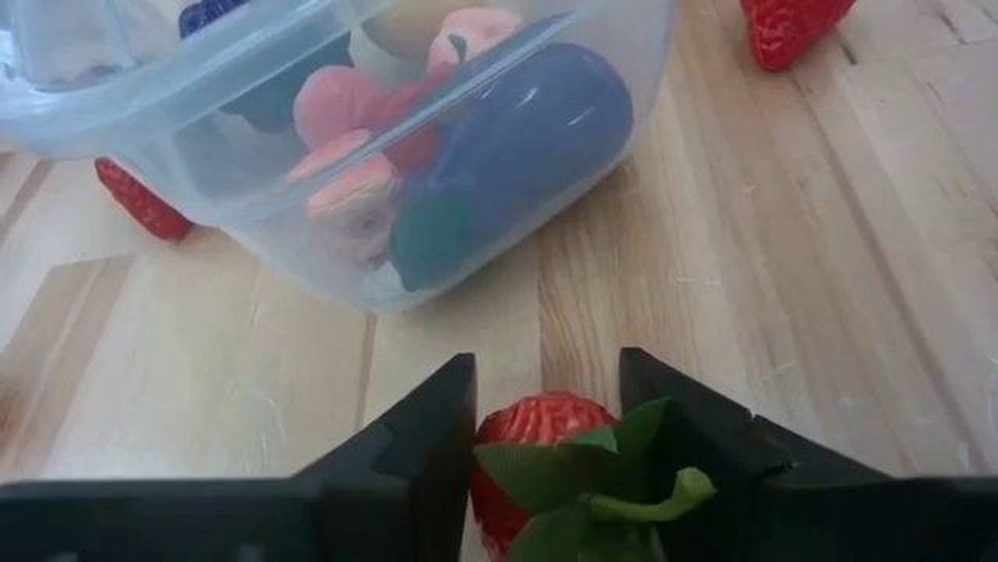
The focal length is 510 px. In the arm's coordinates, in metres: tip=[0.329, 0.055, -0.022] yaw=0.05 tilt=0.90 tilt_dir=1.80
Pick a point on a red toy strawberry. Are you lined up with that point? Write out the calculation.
Red toy strawberry: at (537, 445)
Going straight down, the gripper lands at: (553, 377)
Gap right in the image ≈ 0.000 m
Gap up in the image ≈ -0.020 m
Image right, in the arm's axes = (cos(yaw), sin(yaw)) = (cos(0.05), sin(0.05)) = (0.999, 0.050)
Image up, in the arm's axes = (-sin(yaw), cos(yaw)) = (-0.050, 0.999)
Move = gap right × image right + gap up × image up = 0.000 × (0.999, 0.050) + (-0.020) × (-0.050, 0.999) = (0.001, -0.020) m
Target = tip + move = (0.329, 0.055) + (0.001, -0.020) = (0.330, 0.035) m
Length of the move = √(0.001² + (-0.020)²) = 0.02002 m
Lined up (within 0.02 m)? 0.02002 ≥ 0.02, so no
